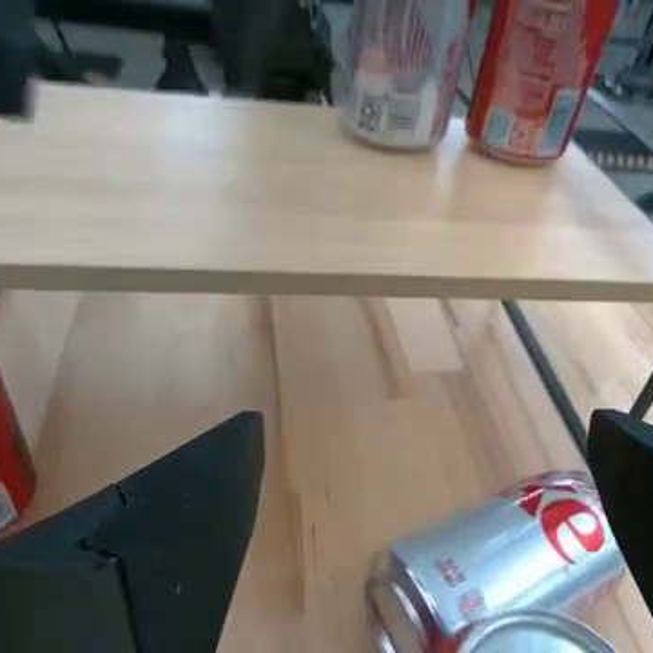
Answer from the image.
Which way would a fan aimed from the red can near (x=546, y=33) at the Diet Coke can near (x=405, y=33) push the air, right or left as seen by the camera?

left

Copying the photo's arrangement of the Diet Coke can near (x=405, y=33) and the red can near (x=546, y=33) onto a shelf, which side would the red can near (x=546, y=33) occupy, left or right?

right

